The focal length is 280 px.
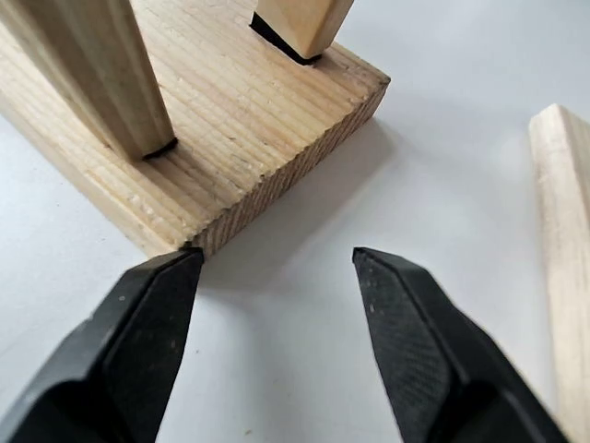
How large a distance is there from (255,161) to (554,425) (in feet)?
0.339

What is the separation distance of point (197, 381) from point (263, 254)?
0.049m

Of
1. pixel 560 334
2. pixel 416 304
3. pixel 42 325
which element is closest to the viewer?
pixel 416 304

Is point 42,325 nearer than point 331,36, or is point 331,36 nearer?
point 42,325

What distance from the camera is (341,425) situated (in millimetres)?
89

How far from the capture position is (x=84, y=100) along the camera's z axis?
0.074 m

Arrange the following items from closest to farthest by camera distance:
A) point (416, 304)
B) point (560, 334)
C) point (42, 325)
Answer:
point (416, 304) → point (42, 325) → point (560, 334)

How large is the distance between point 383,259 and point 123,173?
0.292 ft

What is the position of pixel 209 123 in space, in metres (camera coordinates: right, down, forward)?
(-0.031, -0.045, 0.111)

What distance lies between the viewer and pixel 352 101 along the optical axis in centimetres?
13.1

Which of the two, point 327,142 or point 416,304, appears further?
point 327,142

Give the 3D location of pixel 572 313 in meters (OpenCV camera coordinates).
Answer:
(0.119, 0.032, 0.115)

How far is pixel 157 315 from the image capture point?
6.7cm

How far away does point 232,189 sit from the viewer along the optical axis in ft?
0.326

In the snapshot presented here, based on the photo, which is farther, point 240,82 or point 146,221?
point 240,82

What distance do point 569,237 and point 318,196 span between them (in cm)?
11.8

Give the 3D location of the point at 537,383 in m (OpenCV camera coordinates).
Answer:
(0.098, 0.057, 0.108)

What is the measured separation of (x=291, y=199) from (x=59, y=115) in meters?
0.092

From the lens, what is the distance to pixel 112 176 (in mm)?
94

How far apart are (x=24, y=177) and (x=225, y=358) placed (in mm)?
109

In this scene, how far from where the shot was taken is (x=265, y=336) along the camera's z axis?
3.84 inches

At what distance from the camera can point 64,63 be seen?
0.208ft

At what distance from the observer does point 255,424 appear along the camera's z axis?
0.282ft
